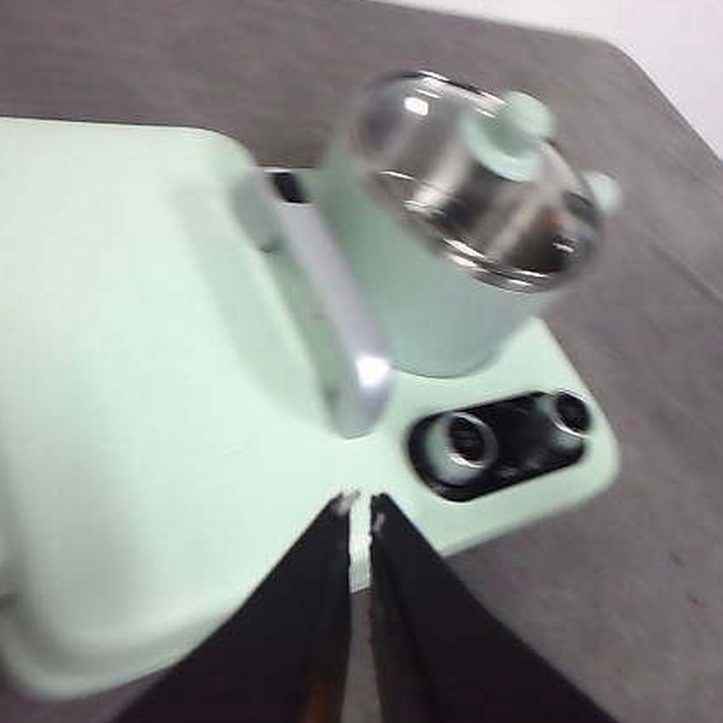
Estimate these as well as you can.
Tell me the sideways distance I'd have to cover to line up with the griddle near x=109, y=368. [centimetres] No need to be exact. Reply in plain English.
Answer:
The side offset from the fingertips to the griddle near x=109, y=368 works out to 10 centimetres left.
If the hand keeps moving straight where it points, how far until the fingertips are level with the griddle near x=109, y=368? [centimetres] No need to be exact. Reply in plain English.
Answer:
Along the tool axis, the griddle near x=109, y=368 sits beyond the tool tip by 18 centimetres.
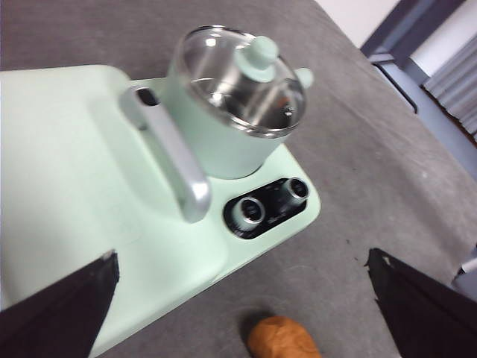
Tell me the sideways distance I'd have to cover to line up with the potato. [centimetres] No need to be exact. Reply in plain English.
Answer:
The side offset from the fingertips to the potato works out to 4 centimetres right.
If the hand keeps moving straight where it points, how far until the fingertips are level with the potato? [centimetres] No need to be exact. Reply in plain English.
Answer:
Along the tool axis, the potato sits beyond the tool tip by 17 centimetres.
